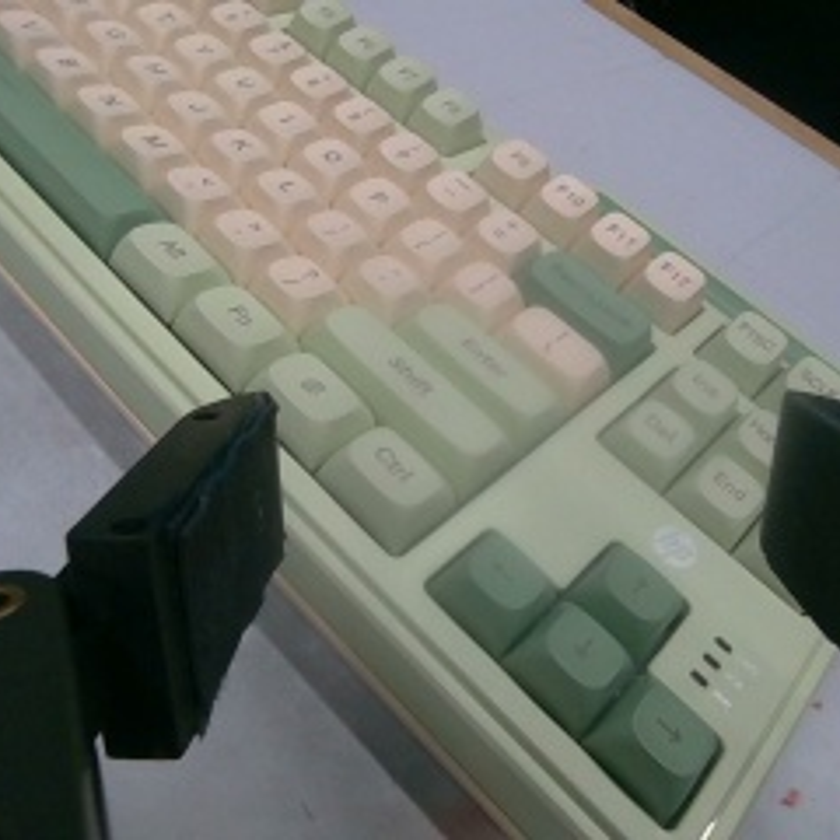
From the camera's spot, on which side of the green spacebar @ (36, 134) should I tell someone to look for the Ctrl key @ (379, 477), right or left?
right
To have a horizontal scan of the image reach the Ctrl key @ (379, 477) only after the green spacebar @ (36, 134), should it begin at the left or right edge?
left
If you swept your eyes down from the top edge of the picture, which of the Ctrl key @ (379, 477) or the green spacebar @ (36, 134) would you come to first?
the green spacebar
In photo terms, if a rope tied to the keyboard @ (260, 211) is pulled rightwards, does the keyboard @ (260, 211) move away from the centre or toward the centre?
toward the centre
